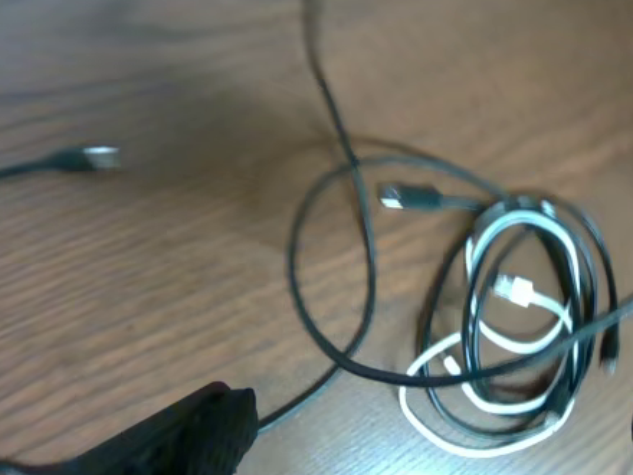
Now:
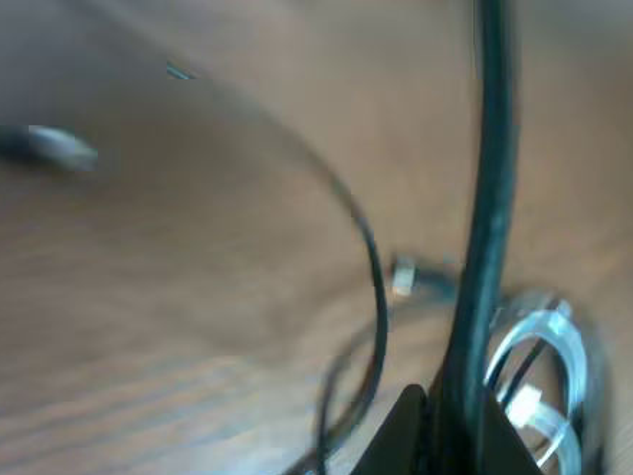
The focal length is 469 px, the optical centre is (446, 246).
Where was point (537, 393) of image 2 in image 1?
[528, 283]
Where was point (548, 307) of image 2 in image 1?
[534, 208]
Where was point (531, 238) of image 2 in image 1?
[508, 148]
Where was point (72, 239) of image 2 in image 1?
[125, 219]
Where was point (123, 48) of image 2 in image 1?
[127, 69]
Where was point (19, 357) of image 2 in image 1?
[110, 305]
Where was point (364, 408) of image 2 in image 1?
[371, 313]
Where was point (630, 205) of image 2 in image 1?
[615, 96]
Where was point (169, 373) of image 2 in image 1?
[212, 304]
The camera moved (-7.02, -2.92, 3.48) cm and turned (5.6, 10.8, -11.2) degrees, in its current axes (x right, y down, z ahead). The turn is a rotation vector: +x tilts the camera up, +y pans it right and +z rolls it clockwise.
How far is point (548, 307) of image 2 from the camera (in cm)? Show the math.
Match in image 1: (534, 208)
Lens distortion: small
With the camera's turn undone = (534, 208) rotated by (-5.6, -10.8, 11.2) degrees = (446, 263)
Parallax in x = 446 - 548 = -102 px
Pixels from centre = 446 - 446 = 0 px
Depth = (focal length · move right - pixels from centre · move ahead) / parallax = (469 · (-7.02) - 0 · 3.48) / (-102) = (-3292.38 - 0) / (-102) = -3292.38 / (-102) = 32.3 cm
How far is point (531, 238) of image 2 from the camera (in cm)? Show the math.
Match in image 1: (508, 148)
Lens distortion: small
With the camera's turn undone = (508, 148) rotated by (-5.6, -10.8, 11.2) degrees = (432, 201)
Parallax in x = 432 - 531 = -99 px
Pixels from centre = 432 - 446 = -14 px
Depth = (focal length · move right - pixels from centre · move ahead) / parallax = (469 · (-7.02) - (-14) · 3.48) / (-99) = (-3292.38 - (-48.72)) / (-99) = -3243.66 / (-99) = 32.8 cm
